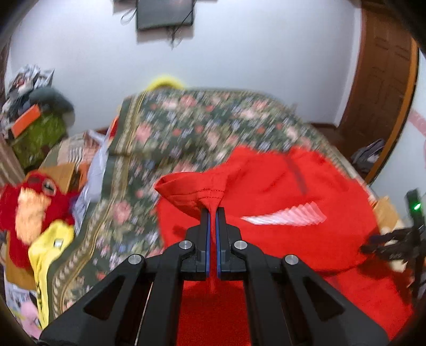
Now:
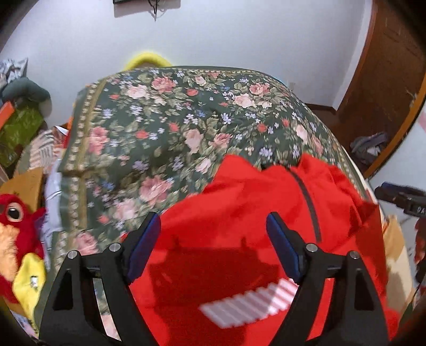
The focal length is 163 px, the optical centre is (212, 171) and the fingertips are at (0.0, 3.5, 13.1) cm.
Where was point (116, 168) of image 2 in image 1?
[156, 154]
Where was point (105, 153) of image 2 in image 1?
[149, 143]
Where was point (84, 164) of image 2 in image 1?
[131, 148]
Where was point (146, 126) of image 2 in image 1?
[179, 127]
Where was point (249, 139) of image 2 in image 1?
[252, 137]
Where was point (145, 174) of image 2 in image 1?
[178, 159]
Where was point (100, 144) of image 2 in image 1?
[145, 136]
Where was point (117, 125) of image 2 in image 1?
[158, 125]
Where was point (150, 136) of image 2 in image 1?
[183, 134]
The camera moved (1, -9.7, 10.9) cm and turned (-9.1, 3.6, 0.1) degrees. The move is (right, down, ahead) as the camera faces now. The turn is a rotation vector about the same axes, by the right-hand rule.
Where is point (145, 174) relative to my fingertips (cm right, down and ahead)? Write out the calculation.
Same point in image 1: (178, 159)
Lens distortion: small
Corrected for the turn = (178, 159) rotated by (9.1, -3.6, -0.1) degrees = (166, 132)
Disparity in y = 132 - 174 = -42 px
Pixels from centre = 132 - 171 = -39 px
Depth = (focal length · move down - pixels from centre · move ahead) / disparity = (163 · (-9.7) - (-39) · 10.9) / (-42) = (-1581.1 - (-425.1)) / (-42) = -1156 / (-42) = 27.5 cm
Right of the camera ≈ -12.0 cm
Down from the camera ≈ 0.5 cm
From the fingertips = (right, down, depth) - fingertips = (-12.0, 0.5, 27.5) - (0.0, 3.5, 13.1) = (-12.0, -3.0, 14.4) cm
Between the fingers? no
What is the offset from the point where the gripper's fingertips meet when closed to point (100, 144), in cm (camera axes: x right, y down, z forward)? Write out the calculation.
Same point in image 1: (145, 136)
Lens distortion: significant, but it mostly cancels in the depth
Corrected for the turn = (145, 136) rotated by (9.1, -3.6, -0.1) degrees = (129, 106)
Disparity in y = 106 - 144 = -38 px
Pixels from centre = 106 - 171 = -65 px
Depth = (focal length · move down - pixels from centre · move ahead) / disparity = (163 · (-9.7) - (-65) · 10.9) / (-38) = (-1581.1 - (-708.5)) / (-38) = -872.6 / (-38) = 23.0 cm
Right of the camera ≈ -19.3 cm
Down from the camera ≈ -4.5 cm
From the fingertips = (right, down, depth) - fingertips = (-19.3, -4.5, 23.0) - (0.0, 3.5, 13.1) = (-19.3, -8.0, 9.9) cm
Between the fingers? no
